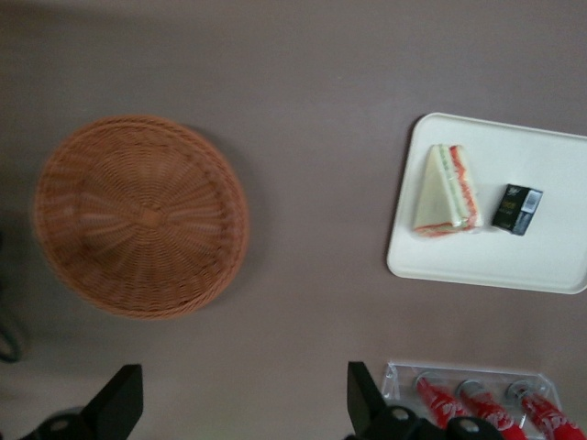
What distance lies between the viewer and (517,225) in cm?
53.8

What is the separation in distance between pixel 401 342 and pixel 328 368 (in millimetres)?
135

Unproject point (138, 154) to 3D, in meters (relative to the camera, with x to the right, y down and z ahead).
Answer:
(-0.231, -0.103, 0.517)

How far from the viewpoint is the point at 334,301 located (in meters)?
0.60

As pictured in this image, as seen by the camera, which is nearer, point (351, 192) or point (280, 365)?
point (351, 192)

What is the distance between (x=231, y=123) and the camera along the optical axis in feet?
1.72

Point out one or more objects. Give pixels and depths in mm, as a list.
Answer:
- round reddish-brown basket [138, 215]: 542 mm
- small black box [518, 209]: 537 mm
- cream tray [541, 266]: 613 mm
- sandwich [445, 192]: 535 mm

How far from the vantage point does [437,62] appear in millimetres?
526

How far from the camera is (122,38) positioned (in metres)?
0.49

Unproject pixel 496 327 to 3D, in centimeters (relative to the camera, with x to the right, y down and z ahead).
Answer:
(35.9, 18.4, 63.3)

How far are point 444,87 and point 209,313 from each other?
514 millimetres

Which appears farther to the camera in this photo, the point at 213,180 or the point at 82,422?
the point at 213,180

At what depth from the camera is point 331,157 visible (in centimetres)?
54.6

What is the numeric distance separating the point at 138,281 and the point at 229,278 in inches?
5.90

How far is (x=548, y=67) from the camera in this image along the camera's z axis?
21.19 inches

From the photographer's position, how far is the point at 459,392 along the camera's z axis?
0.63 metres

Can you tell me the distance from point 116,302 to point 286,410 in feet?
1.16

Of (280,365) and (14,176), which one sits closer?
(14,176)
